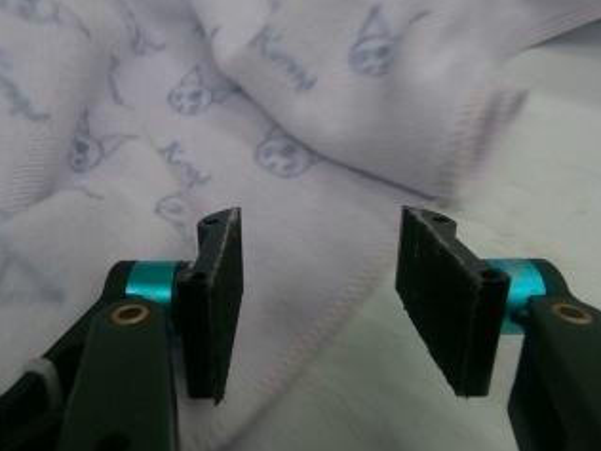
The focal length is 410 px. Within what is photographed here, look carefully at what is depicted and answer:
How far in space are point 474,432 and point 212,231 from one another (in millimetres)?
77

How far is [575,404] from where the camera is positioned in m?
0.05

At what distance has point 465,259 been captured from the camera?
0.242 ft

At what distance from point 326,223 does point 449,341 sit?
6.5cm

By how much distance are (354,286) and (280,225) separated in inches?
1.16

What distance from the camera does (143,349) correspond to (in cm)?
6.1

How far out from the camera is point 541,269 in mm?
76

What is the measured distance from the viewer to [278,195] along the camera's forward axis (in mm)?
130

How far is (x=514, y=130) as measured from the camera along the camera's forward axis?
0.15 metres

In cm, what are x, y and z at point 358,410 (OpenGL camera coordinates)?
(1.4, -4.6, -10.4)

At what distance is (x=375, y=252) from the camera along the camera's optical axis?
12.6cm

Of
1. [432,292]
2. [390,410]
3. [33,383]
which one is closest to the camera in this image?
[33,383]

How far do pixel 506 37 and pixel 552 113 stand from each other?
4.3cm

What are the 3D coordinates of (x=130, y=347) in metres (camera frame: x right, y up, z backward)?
(-0.026, -0.018, -0.061)

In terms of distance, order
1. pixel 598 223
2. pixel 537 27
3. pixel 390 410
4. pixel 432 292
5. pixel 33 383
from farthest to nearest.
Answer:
1. pixel 537 27
2. pixel 598 223
3. pixel 390 410
4. pixel 432 292
5. pixel 33 383

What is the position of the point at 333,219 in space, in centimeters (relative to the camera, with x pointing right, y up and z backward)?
(1.0, 0.2, -13.3)

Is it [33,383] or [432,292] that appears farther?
[432,292]

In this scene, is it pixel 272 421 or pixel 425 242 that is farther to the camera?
pixel 272 421

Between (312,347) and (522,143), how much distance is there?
98mm

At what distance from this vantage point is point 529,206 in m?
0.13

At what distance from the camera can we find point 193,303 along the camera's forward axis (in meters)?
0.07

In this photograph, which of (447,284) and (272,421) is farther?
(272,421)
